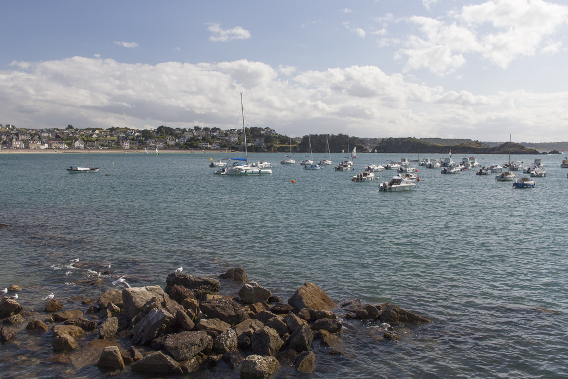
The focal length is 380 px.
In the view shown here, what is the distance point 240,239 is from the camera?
26.8 m

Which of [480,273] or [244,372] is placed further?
[480,273]

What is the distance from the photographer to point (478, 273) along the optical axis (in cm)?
2020

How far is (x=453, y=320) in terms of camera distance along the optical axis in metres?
14.7

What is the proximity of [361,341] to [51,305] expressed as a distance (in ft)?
38.1

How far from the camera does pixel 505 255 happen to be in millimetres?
23897

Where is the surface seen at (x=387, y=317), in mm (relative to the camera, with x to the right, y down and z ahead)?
(3785, 4713, 14235)

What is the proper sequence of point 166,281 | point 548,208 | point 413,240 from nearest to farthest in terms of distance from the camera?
point 166,281
point 413,240
point 548,208

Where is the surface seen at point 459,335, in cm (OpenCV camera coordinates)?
(606, 506, 1345)

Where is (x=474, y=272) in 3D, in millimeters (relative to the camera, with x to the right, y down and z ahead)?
(9930, 4345, 20450)

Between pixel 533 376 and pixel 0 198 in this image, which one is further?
pixel 0 198

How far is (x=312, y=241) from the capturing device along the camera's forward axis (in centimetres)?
2644

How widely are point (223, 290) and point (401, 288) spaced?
8146mm

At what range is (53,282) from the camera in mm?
17578

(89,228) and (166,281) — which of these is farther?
(89,228)

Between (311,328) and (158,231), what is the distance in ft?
61.6

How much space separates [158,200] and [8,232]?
19411 mm

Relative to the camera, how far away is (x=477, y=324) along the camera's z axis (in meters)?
14.4

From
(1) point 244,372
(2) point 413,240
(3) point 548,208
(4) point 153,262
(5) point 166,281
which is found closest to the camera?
(1) point 244,372

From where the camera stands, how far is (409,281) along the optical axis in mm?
18757

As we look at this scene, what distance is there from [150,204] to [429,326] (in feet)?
117

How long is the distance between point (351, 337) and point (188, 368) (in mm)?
5541

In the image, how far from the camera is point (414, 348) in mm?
12472
